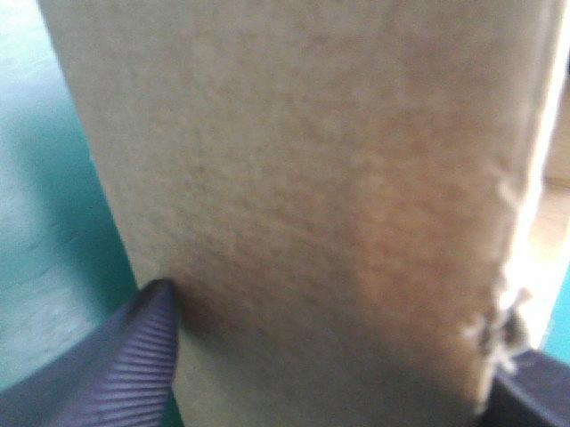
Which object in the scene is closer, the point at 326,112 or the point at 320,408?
the point at 326,112

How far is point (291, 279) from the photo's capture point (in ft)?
0.28

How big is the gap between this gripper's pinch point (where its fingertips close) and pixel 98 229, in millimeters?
141

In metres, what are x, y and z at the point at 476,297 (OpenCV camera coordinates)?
(0.027, 0.015, 0.061)

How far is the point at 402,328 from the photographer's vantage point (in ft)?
0.23

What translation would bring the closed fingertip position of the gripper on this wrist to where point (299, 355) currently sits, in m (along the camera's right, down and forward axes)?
(0.002, 0.003, -0.026)

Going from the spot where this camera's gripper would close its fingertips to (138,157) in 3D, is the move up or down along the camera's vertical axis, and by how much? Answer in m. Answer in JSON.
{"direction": "up", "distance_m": 0.040}

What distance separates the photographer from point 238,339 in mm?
108

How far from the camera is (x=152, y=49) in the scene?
8.2 cm

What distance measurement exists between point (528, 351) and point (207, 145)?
0.07 metres

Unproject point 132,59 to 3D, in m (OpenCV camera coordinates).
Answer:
(-0.029, -0.026, 0.087)

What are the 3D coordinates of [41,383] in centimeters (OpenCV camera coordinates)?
(-3.9, 3.1, 7.2)

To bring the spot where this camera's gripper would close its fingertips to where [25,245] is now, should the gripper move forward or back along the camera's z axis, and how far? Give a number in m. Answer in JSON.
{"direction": "forward", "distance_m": 0.085}

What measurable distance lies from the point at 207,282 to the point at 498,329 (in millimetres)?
65

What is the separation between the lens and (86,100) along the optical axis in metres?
0.11

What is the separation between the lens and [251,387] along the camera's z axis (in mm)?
115

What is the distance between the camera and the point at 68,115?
0.711 ft

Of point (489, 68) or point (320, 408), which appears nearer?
point (489, 68)

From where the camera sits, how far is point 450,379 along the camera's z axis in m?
0.07

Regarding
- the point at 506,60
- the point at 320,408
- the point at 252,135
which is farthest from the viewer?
the point at 320,408

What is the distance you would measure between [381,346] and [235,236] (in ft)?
0.11

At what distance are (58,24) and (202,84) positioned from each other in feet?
0.15

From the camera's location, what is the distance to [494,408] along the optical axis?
0.227 feet

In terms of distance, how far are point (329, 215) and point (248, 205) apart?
0.02 meters

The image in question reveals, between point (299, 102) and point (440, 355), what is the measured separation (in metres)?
0.04

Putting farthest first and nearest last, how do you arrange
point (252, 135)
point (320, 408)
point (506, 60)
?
point (320, 408) > point (252, 135) > point (506, 60)

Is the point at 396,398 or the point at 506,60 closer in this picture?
the point at 506,60
